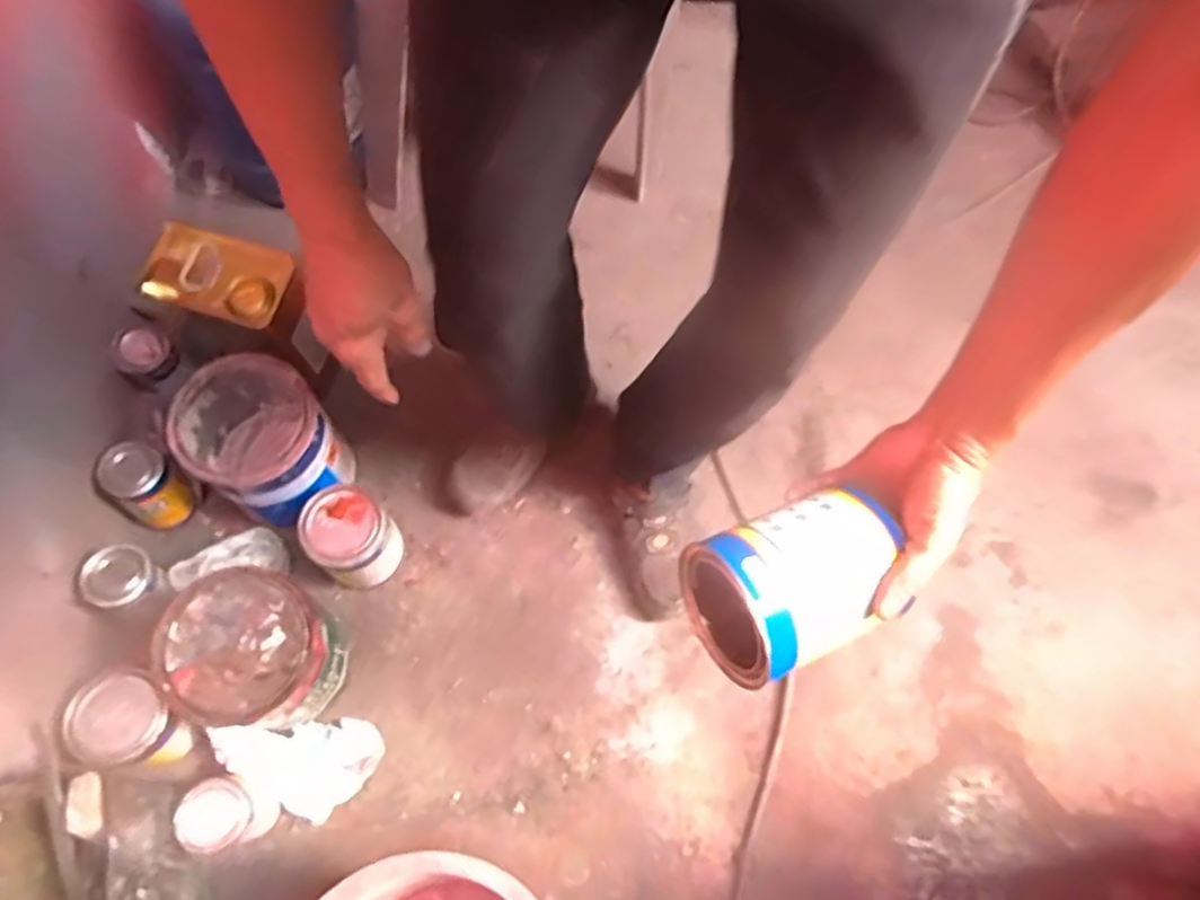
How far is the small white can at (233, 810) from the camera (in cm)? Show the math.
Endpoints: (173, 814), (281, 814)
Actual size ≈ 12.1 cm
Size in the image = 281 − 173 = 108 px
Focal length ≈ 750 px
Distance from the camera = focal length × actual size ÷ size in the image = 750 × 12.1 ÷ 108 = 84.0 cm
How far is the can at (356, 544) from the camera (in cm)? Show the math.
Endpoints: (309, 499), (392, 575)
Actual size ≈ 14.8 cm
Size in the image = √((392 − 309)² + (575 − 499)²) = 113 px
Distance from the camera = focal length × actual size ÷ size in the image = 750 × 14.8 ÷ 113 = 98.2 cm
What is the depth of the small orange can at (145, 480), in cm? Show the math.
Endpoints: (104, 450), (188, 520)
Actual size ≈ 14.3 cm
Size in the image = √((188 − 104)² + (520 − 450)²) = 109 px
Distance from the camera = focal length × actual size ÷ size in the image = 750 × 14.3 ÷ 109 = 98.4 cm
